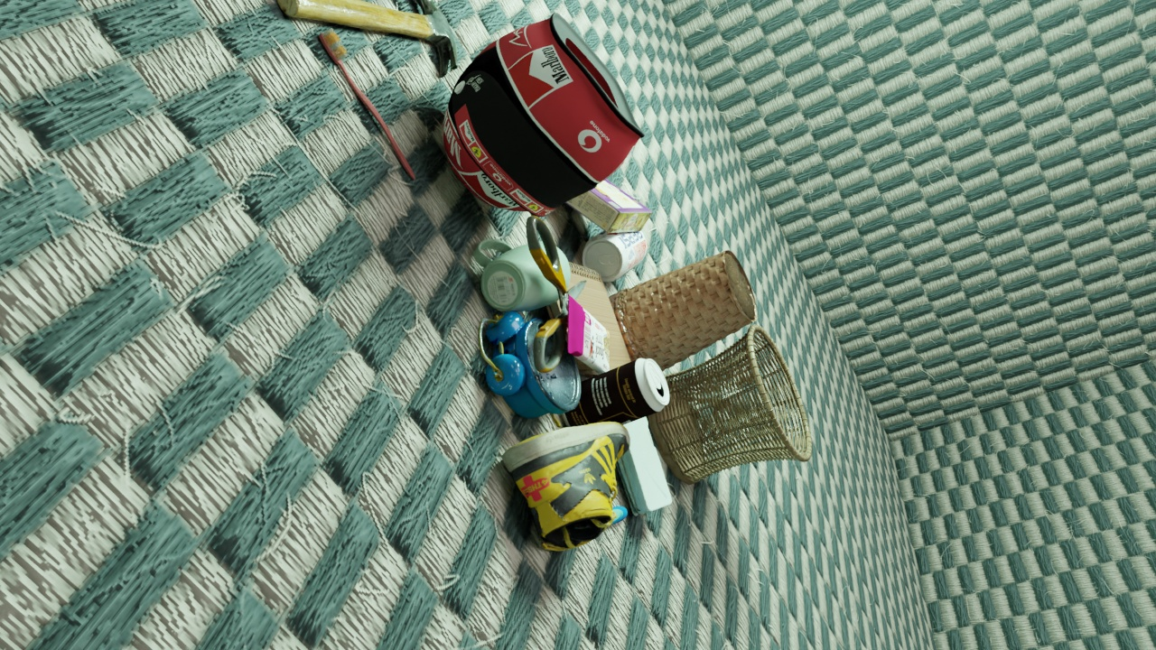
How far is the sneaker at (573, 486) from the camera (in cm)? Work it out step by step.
Opposite edges: (566, 427), (565, 550)
True size across the line of sight ≈ 14.3 cm
Size in pixels = √((566 − 565)² + (550 − 427)²) = 123 px
Focal length ≈ 830 px
Depth = focal length × true size ÷ size in pixels = 830 × 14.3 ÷ 123 = 96.5 cm
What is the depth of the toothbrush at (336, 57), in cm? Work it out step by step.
Opposite edges: (325, 32), (411, 179)
True size across the line of sight ≈ 19.2 cm
Size in pixels = √((411 − 325)² + (179 − 32)²) = 170 px
Depth = focal length × true size ÷ size in pixels = 830 × 19.2 ÷ 170 = 93.7 cm
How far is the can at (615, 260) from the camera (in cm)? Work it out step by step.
Opposite edges: (581, 254), (646, 254)
True size across the line of sight ≈ 10.4 cm
Size in pixels = 646 − 581 = 65 px
Depth = focal length × true size ÷ size in pixels = 830 × 10.4 ÷ 65 = 132.8 cm
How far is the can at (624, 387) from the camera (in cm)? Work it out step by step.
Opposite edges: (566, 416), (665, 377)
True size across the line of sight ≈ 13.7 cm
Size in pixels = √((665 − 566)² + (416 − 377)²) = 106 px
Depth = focal length × true size ÷ size in pixels = 830 × 13.7 ÷ 106 = 107.3 cm
